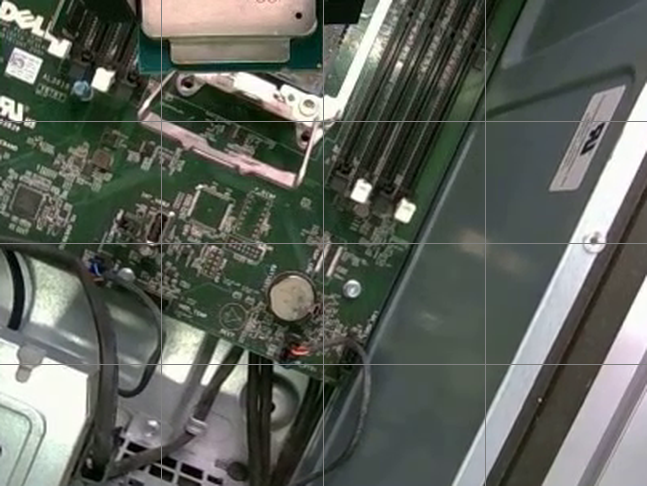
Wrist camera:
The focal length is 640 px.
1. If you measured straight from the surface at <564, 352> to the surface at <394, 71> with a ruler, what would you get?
6.7 in
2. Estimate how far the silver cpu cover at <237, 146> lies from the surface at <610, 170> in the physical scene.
6.7 in
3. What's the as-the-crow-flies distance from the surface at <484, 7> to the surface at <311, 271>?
5.4 in
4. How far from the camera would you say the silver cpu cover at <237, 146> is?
10.9 in
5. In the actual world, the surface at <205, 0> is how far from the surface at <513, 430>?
4.8 in
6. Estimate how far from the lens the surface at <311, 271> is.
11.2 in
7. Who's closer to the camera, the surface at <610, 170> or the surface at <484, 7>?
the surface at <610, 170>
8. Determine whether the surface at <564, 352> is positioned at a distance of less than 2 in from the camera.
nope
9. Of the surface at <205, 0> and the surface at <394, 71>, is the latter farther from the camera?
yep
